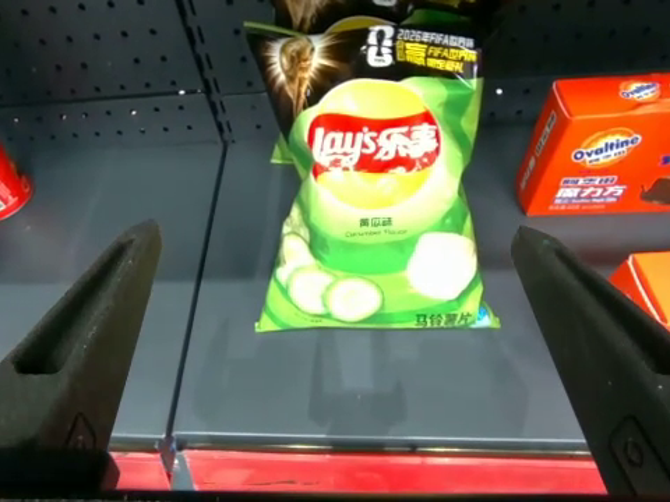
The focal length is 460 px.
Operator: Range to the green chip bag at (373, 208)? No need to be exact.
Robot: 0.27 meters.
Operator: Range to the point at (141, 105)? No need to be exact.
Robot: 0.42 meters.
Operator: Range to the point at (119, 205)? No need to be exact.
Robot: 0.42 meters.
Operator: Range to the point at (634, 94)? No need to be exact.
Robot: 0.31 meters.
